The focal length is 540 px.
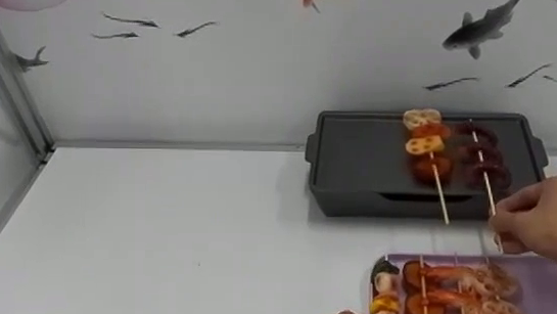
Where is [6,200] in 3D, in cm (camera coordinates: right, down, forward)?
(-43.2, 7.0, 91.6)

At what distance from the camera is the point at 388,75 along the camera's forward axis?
2.685 feet

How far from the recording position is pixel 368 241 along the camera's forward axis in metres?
0.722

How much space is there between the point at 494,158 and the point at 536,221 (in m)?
0.178

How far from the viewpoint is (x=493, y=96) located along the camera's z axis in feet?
2.652

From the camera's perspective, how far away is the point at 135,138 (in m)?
0.950

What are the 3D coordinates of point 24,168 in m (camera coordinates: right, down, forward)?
(-0.431, 0.022, 0.979)

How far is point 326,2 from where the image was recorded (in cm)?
76.8

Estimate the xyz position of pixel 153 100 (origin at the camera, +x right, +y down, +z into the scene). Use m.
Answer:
(-0.197, -0.090, 0.904)

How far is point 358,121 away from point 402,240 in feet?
0.656

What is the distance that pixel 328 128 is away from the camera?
806 mm

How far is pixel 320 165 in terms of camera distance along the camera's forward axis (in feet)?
2.449

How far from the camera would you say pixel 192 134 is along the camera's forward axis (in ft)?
3.043

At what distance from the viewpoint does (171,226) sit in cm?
76.9

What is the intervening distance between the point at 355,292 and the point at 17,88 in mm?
634
